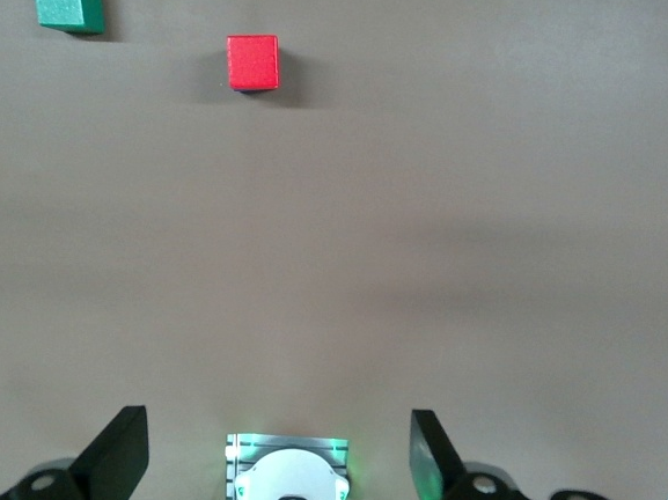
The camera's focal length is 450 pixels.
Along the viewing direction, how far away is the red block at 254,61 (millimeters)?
459 mm
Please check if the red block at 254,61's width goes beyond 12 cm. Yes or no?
No
